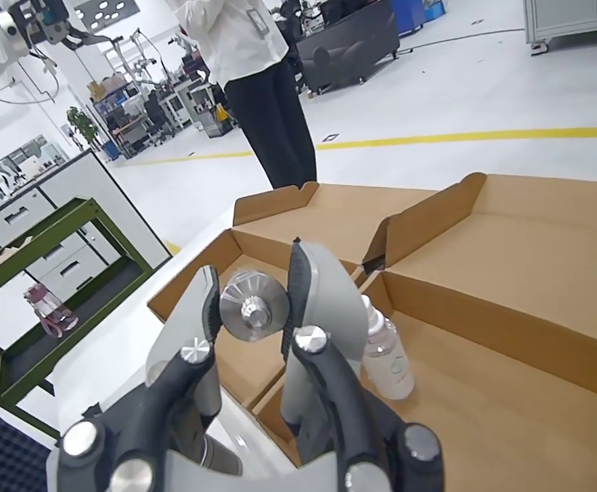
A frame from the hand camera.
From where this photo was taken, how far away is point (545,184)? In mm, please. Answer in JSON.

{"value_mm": 426}

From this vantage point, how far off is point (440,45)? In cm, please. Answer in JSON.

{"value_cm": 353.3}

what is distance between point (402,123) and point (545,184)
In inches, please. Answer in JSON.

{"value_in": 83.7}

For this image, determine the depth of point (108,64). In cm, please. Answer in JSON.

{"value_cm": 521.0}

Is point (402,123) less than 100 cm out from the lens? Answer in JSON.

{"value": false}

